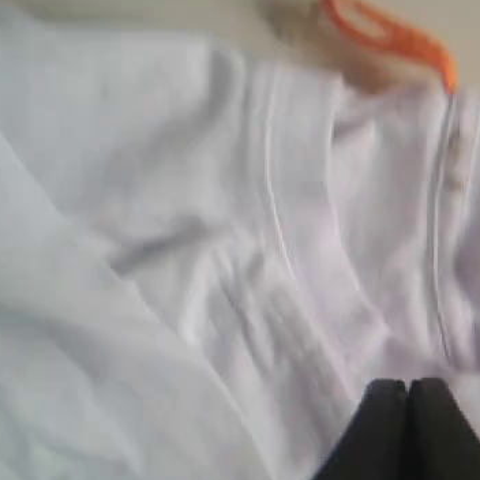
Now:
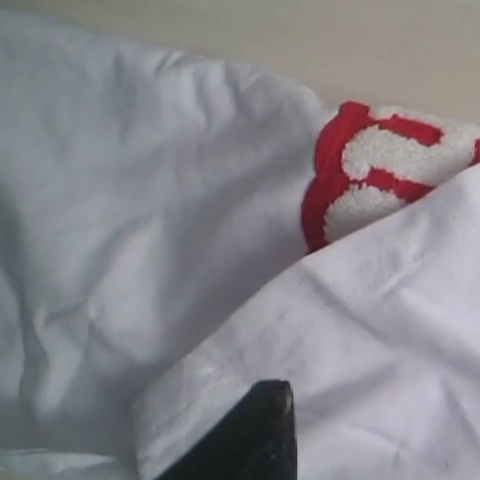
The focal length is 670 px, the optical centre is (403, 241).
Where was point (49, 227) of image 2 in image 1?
out of view
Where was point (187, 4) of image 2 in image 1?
out of view
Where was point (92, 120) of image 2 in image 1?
out of view
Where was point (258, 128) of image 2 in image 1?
out of view
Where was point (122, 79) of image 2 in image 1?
out of view
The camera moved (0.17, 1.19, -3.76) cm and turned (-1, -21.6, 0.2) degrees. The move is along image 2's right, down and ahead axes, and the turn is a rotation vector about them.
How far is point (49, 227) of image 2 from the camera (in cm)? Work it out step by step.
Same point in image 1: out of view, so can't triangulate
Depth ≈ 27.8 cm
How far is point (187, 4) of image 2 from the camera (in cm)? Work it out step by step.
Same point in image 1: out of view, so can't triangulate
Depth ≈ 31.2 cm
